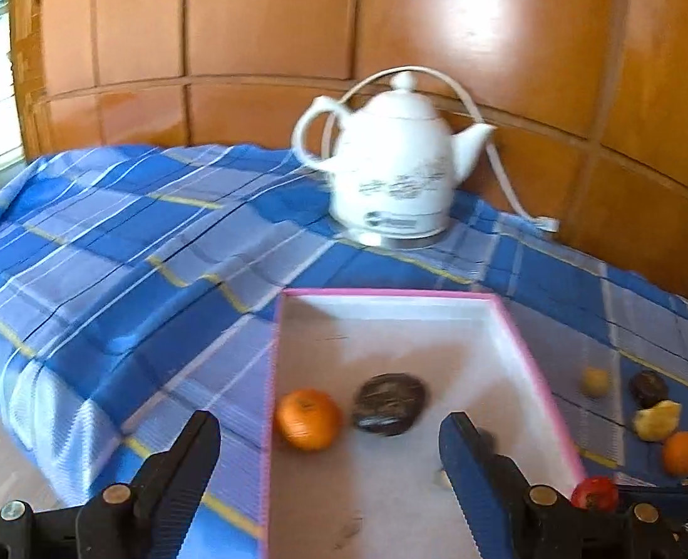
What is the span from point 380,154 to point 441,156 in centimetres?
6.9

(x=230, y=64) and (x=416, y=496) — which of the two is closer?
(x=416, y=496)

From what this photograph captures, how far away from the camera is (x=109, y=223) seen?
474 mm

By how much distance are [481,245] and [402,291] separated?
0.667 ft

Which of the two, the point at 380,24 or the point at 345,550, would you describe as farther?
the point at 380,24

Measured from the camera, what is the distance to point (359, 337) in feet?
1.028

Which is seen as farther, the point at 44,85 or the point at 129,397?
the point at 44,85

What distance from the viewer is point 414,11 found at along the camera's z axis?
0.472m

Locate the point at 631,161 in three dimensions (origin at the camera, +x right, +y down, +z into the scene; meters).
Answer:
(0.426, -0.185, 0.433)

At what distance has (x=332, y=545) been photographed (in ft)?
0.566

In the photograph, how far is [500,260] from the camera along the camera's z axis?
1.456ft

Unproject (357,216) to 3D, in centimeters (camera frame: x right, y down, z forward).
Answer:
(1.5, -7.3, 44.4)

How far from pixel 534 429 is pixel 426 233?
0.268m

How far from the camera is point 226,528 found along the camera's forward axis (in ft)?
0.570

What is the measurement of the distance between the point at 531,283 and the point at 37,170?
2.928 feet

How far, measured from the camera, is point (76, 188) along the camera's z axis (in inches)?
22.93

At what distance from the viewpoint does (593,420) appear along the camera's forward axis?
257 mm

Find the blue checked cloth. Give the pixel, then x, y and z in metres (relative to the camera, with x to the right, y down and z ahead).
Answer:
(112, 266), at (-0.265, -0.020, 0.386)
